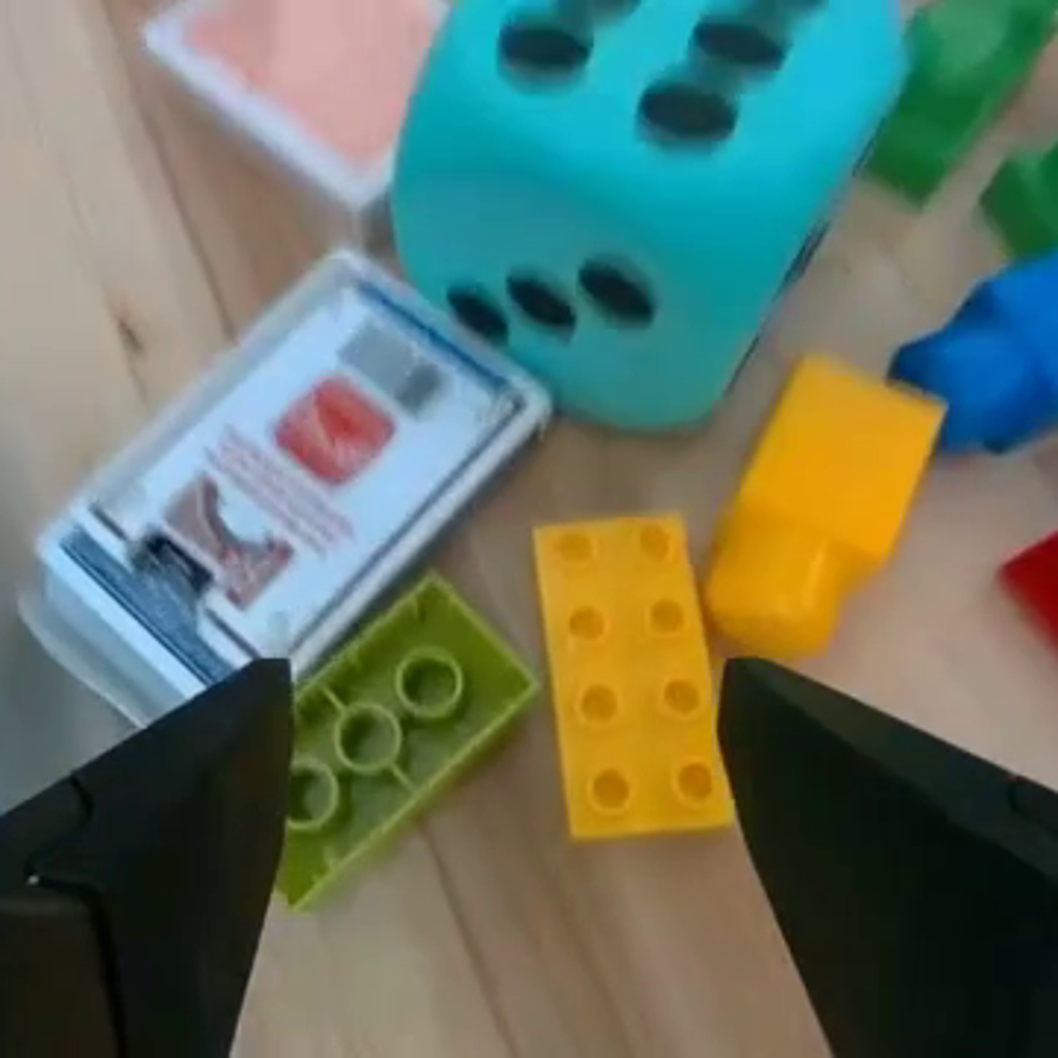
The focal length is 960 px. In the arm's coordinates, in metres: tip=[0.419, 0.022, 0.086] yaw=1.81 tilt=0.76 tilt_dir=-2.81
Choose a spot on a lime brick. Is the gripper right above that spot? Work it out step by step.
Lime brick: at (404, 724)
Going straight down, the gripper lands at: (530, 814)
Offset right in the image ≈ -0.023 m
Offset up in the image ≈ 0.015 m
Image right, in the arm's axes = (cos(yaw), sin(yaw)) = (cos(1.81), sin(1.81)) = (-0.237, 0.972)
Image up, in the arm's axes = (-sin(yaw), cos(yaw)) = (-0.972, -0.237)
Move = offset right × image right + offset up × image up = -0.023 × (-0.237, 0.972) + 0.015 × (-0.972, -0.237) = (-0.009, -0.026) m
Goal = tip + move = (0.419, 0.022) + (-0.009, -0.026) = (0.410, -0.004) m
Distance to move = √((-0.009)² + (-0.026)²) = 0.028 m
Lined up (within 0.02 m)? 0.028 ≥ 0.02, so no
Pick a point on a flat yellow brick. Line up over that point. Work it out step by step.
Flat yellow brick: at (621, 662)
Going straight down, the gripper lands at: (530, 814)
Offset right in the image ≈ 0.020 m
Offset up in the image ≈ 0.027 m
Image right, in the arm's axes = (cos(yaw), sin(yaw)) = (cos(1.81), sin(1.81)) = (-0.237, 0.972)
Image up, in the arm's axes = (-sin(yaw), cos(yaw)) = (-0.972, -0.237)
Move = offset right × image right + offset up × image up = 0.020 × (-0.237, 0.972) + 0.027 × (-0.972, -0.237) = (-0.031, 0.013) m
Goal = tip + move = (0.419, 0.022) + (-0.031, 0.013) = (0.388, 0.035) m
Distance to move = √((-0.031)² + 0.013²) = 0.034 m
Lined up to begin with (within 0.02 m)? 0.034 ≥ 0.02, so no
